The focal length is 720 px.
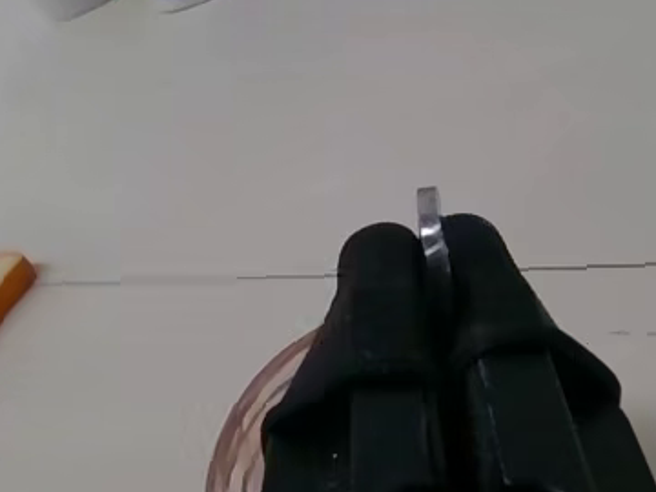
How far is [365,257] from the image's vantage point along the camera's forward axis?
0.085 m

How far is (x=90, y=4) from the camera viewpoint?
527 mm

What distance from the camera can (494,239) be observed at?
88 millimetres

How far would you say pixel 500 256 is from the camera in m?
0.084

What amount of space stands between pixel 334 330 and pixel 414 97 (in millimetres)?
248

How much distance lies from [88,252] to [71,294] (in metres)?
0.023

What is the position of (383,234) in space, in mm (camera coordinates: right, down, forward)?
(7, -2, 90)

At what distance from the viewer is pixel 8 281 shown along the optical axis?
31.3cm

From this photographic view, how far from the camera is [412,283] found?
0.261ft

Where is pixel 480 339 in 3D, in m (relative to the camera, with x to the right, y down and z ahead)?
(0.014, 0.009, 0.068)

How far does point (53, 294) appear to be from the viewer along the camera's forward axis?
310 mm

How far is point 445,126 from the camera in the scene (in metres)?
0.287

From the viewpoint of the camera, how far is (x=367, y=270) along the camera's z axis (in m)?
0.082

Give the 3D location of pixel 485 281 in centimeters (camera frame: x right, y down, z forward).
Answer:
(1.7, 0.4, 7.8)

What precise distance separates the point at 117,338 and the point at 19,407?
4.3 centimetres
